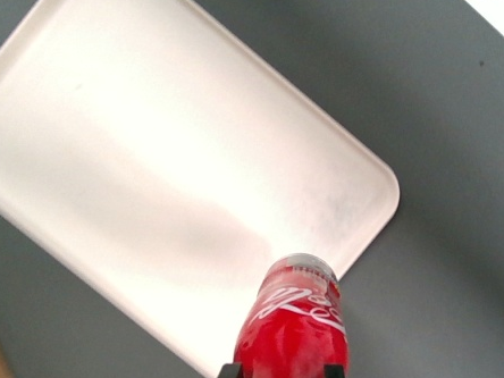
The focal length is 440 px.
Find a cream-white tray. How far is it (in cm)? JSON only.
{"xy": [123, 129], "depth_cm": 41.5}
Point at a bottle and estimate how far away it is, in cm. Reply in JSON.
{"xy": [292, 335], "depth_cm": 15.8}
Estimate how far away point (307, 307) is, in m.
0.17
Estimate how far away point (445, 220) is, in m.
0.43
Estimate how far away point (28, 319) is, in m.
0.42
